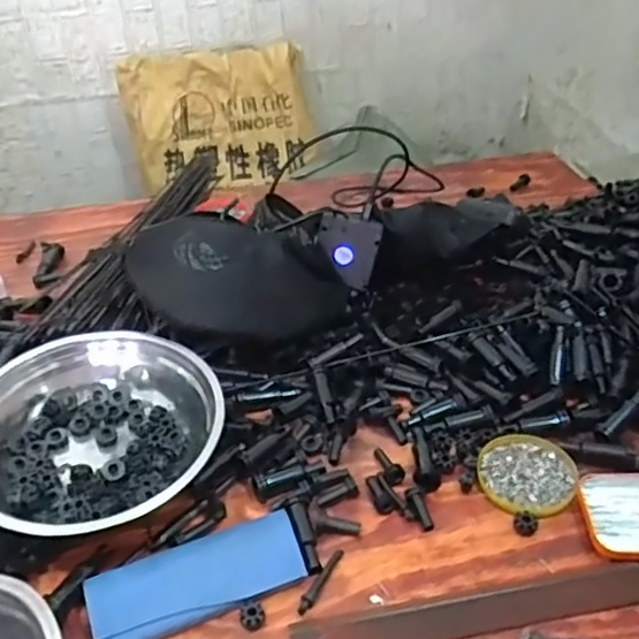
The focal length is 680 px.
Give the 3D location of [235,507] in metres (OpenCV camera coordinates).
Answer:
(-0.074, 0.166, 0.603)

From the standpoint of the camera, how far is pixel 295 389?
0.716m

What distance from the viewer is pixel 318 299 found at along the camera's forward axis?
0.751 meters

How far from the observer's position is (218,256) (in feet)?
2.309

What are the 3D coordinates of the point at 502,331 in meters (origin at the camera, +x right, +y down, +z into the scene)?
(0.197, 0.012, 0.733)

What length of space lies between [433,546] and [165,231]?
400mm

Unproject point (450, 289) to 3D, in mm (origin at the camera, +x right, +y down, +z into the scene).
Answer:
(159, -36, 823)

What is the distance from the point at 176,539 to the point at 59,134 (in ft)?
5.165

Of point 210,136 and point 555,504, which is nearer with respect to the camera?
point 555,504

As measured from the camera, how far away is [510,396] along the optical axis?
2.183ft

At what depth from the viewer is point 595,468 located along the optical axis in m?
0.606

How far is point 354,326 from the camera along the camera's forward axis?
0.785m

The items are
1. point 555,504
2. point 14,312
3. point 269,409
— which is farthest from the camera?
point 14,312

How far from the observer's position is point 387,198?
1.078 meters

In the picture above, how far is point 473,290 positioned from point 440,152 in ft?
4.349

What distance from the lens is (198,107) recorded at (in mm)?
1687

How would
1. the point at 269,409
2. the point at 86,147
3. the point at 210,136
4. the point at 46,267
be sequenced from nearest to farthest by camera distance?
the point at 269,409, the point at 46,267, the point at 210,136, the point at 86,147

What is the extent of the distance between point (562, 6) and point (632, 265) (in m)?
0.985

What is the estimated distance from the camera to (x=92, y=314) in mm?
808

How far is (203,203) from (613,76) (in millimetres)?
906

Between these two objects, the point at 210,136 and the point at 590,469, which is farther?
the point at 210,136

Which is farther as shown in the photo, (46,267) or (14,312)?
(46,267)

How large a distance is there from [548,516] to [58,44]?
167.7 cm
